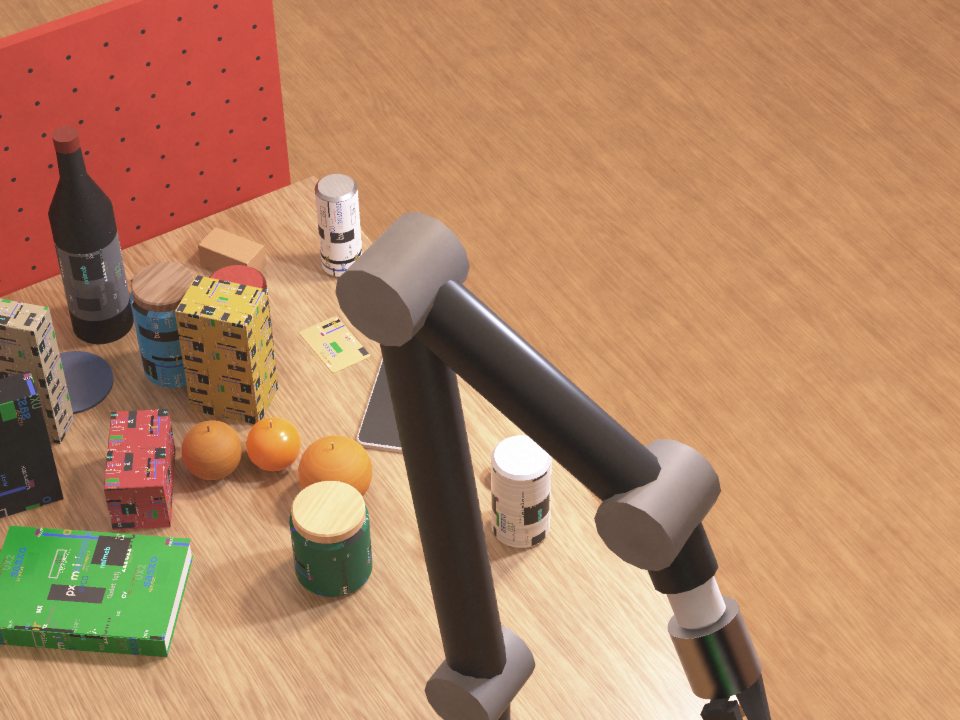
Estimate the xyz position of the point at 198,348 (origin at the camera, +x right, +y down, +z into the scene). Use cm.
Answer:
(-32.5, -1.3, 229.6)

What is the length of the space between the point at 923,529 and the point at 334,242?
140.0 centimetres

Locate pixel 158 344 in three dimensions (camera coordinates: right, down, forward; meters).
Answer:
(-0.380, -0.018, 2.348)

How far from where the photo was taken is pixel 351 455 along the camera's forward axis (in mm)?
2228

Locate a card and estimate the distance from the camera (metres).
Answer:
(334, 344), 2.456 metres

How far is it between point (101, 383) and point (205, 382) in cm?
15.4

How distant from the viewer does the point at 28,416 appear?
2.175 metres

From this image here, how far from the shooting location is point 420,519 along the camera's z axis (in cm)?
174.7

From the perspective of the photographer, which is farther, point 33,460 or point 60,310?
point 60,310

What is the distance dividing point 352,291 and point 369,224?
8.034 feet

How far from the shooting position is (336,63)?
4388 millimetres

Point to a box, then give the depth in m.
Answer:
(230,251), 2.528 m

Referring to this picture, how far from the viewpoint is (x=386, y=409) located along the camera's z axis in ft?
7.764

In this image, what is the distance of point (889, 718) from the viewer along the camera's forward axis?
315.4cm

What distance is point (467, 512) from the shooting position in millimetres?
1737

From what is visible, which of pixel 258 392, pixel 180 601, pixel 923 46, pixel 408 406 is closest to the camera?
pixel 408 406

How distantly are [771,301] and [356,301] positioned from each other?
7.726 feet

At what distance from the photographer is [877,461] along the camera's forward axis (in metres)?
3.540

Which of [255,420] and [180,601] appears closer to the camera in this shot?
[180,601]
